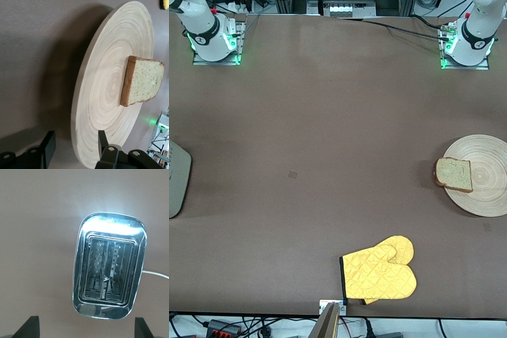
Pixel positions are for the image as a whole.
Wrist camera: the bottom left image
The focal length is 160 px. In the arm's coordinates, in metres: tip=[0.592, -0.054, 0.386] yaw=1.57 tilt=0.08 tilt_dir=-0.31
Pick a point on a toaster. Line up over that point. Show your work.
Toaster: at (108, 271)
Where the gripper would land: (96, 262)
Error right in the picture: about 0.030 m
Error up in the picture: about -0.004 m
Picture right, in the arm's axes = (cos(yaw), sin(yaw)) = (cos(1.57), sin(1.57)) = (0.001, 1.000)
Picture up, in the arm's axes = (-sin(yaw), cos(yaw)) = (-1.000, 0.001)
Move = error right * picture right + error up * picture up = 0.030 * (0.001, 1.000) + (-0.004) * (-1.000, 0.001) = (0.004, 0.030) m
Target = tip + move = (0.592, -0.054) + (0.004, 0.030) = (0.596, -0.024) m
Distance to move = sqrt(0.004^2 + 0.030^2) = 0.030 m
Already lined up (within 0.02 m)? 0.030 >= 0.02, so no
